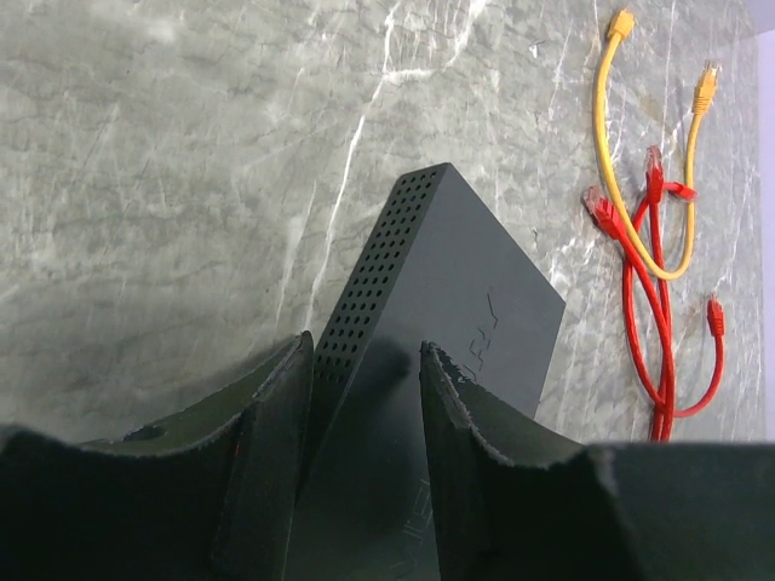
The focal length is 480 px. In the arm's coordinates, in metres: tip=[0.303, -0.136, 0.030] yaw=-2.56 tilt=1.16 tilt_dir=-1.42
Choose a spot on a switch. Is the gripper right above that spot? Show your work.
Switch: at (472, 291)
Spot straight below the gripper: (367, 349)
Error right in the picture ≈ 0.043 m
Error up in the picture ≈ 0.022 m
Picture right, in the arm's axes = (cos(yaw), sin(yaw)) = (cos(-2.56), sin(-2.56)) = (-0.836, -0.549)
Picture up, in the arm's axes = (-sin(yaw), cos(yaw)) = (0.549, -0.836)
Move = error right · picture right + error up · picture up = 0.043 · (-0.836, -0.549) + 0.022 · (0.549, -0.836) = (-0.024, -0.042) m
Target = tip + move = (0.303, -0.136) + (-0.024, -0.042) = (0.279, -0.178) m
Length of the move = √((-0.024)² + (-0.042)²) = 0.048 m
Lined up (within 0.02 m)? 0.048 ≥ 0.02, so no
